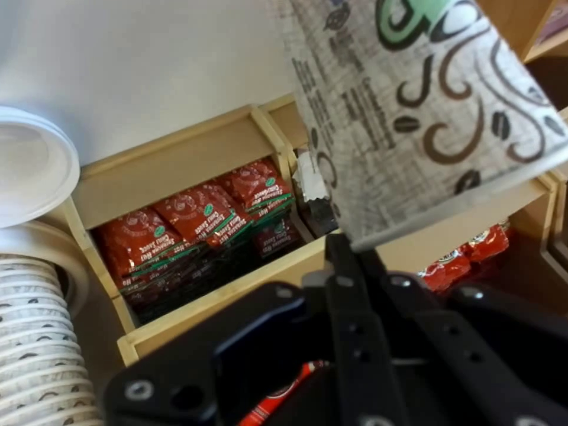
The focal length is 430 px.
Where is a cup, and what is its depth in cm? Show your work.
Pixel: (436, 126)
Edge pixels: (307, 130), (509, 49)
Size in the image = √((509 − 307)² + (130 − 49)²) = 218 px
Real size ≈ 6.3 cm
Distance = focal length × real size / size in the image = 430 × 6.3 / 218 = 12.4 cm
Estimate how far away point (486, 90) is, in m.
0.113
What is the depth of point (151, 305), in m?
0.367
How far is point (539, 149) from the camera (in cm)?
10.7
